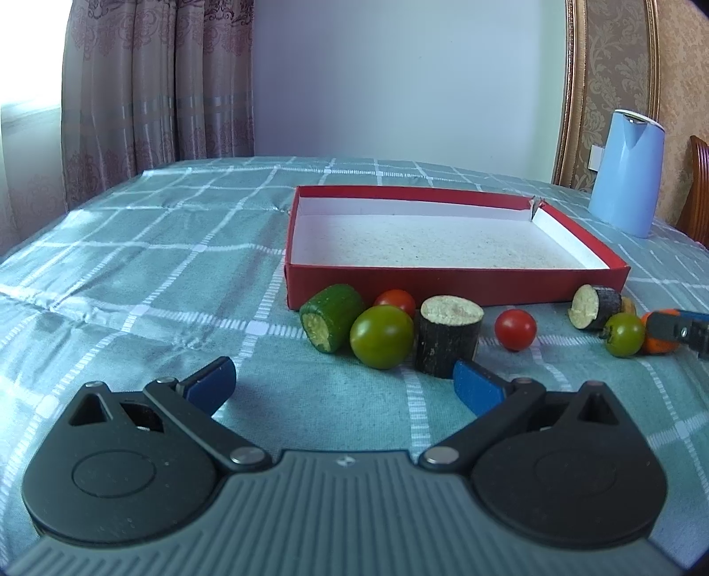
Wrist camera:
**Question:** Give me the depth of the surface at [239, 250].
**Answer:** Close to 0.289 meters.

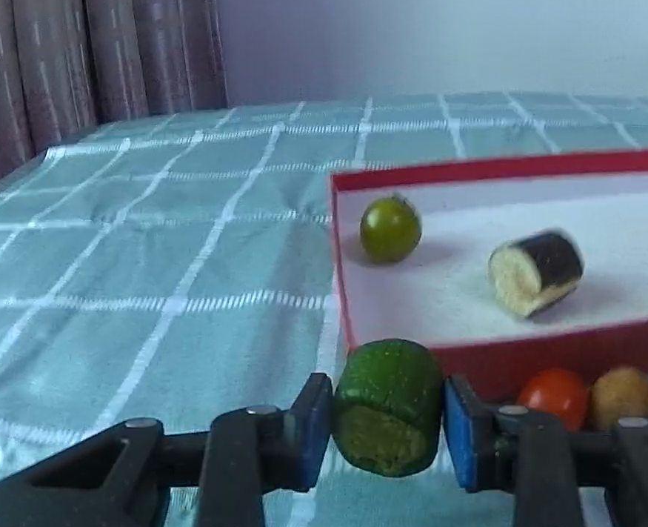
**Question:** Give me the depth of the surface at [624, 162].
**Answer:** Close to 0.352 meters.

